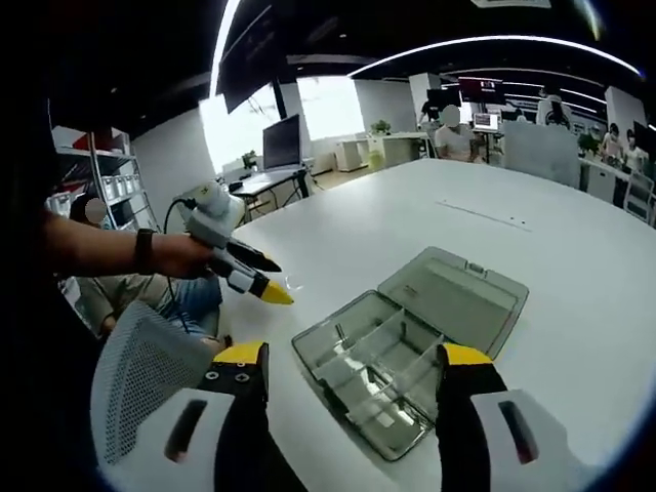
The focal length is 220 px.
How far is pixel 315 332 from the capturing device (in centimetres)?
22.4

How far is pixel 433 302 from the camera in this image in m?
0.231

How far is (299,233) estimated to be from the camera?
56.3cm

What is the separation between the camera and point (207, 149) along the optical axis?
129.94 inches

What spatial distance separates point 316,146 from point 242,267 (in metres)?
5.015

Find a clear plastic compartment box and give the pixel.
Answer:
(381, 360)

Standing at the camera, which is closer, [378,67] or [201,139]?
[201,139]

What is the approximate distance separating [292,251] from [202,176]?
13.961 feet

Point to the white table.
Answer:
[532,247]

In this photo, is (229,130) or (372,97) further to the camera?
(372,97)

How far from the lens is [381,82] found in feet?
15.636

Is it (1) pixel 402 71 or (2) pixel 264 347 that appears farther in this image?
(1) pixel 402 71

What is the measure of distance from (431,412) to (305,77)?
222.82 inches

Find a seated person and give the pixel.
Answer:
(87, 219)

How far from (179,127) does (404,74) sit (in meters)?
5.996

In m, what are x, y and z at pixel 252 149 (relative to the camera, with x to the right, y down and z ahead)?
(-1.879, -2.042, 3.770)

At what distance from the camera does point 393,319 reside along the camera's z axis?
0.677 ft

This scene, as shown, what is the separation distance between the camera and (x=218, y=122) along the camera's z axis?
3220mm

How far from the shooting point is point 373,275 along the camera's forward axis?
354 millimetres

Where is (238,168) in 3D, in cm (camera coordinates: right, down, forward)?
(-138.2, -104.8, 241.6)
